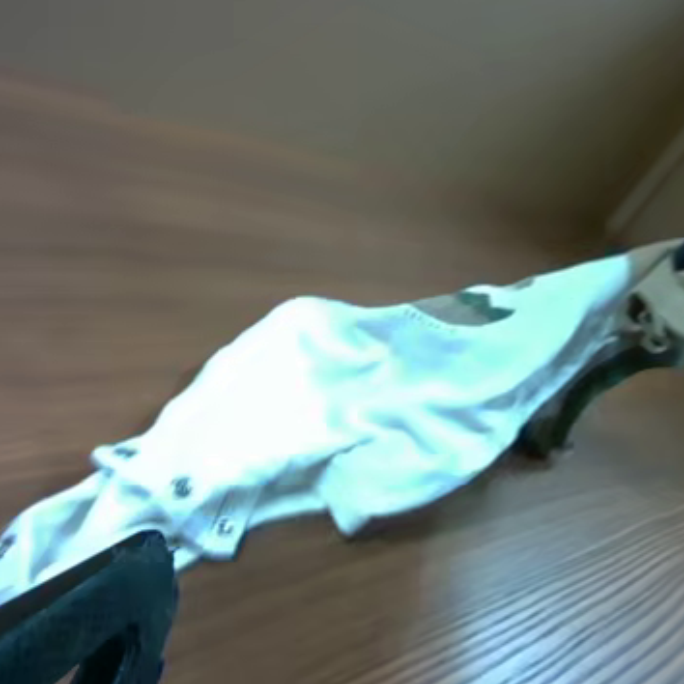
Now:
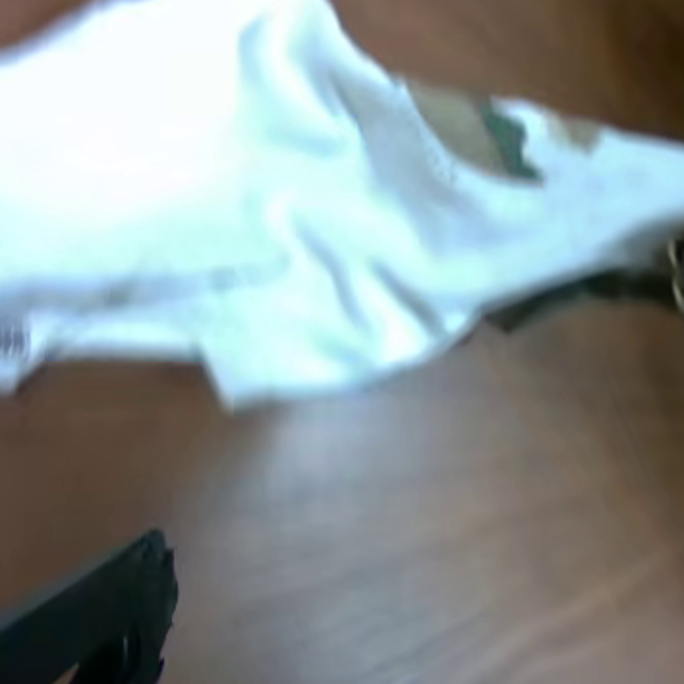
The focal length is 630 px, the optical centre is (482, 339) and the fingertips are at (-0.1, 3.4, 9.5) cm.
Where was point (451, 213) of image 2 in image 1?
[464, 355]
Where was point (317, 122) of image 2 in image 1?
[356, 357]
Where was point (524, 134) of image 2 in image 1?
[487, 295]
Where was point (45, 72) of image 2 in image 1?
[199, 395]
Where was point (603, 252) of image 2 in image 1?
[580, 338]
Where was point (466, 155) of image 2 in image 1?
[455, 319]
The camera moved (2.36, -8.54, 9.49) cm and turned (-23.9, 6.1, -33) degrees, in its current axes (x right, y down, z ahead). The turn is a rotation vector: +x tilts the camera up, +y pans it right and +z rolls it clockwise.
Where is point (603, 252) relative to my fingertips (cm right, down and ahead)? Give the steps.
Same point in image 1: (580, 338)
Lens distortion: small
With the camera's turn undone = (580, 338) rotated by (23.9, -6.1, 33) degrees = (581, 116)
Shift in y = 116 - 252 = -136 px
Pixels from centre = 116 - 339 = -223 px
Depth = (focal length * move down - pixels from centre * move ahead) / shift = (630 * (-8.54) - (-223) * 9.49) / (-136) = (-5380.2 - (-2116.27)) / (-136) = -3263.93 / (-136) = 24.0 cm
Right of the camera = (x - centre x) * depth / focal length = (603 - 482) * 24.0 / 630 = 4.6 cm
Down from the camera = (y - centre y) * depth / focal length = (252 - 339) * 24.0 / 630 = -3.3 cm
From the fingertips = (right, down, depth) - fingertips = (4.6, -3.3, 24.0) - (-0.1, 3.4, 9.5) = (4.7, -6.7, 14.5) cm
If I closed now, would that point be between the fingertips? no
